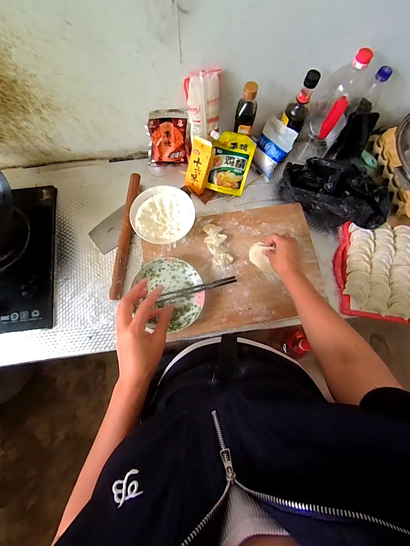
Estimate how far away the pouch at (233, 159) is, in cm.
66.8
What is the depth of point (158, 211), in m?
0.62
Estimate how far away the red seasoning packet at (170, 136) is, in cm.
68.7
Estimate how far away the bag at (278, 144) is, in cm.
68.7
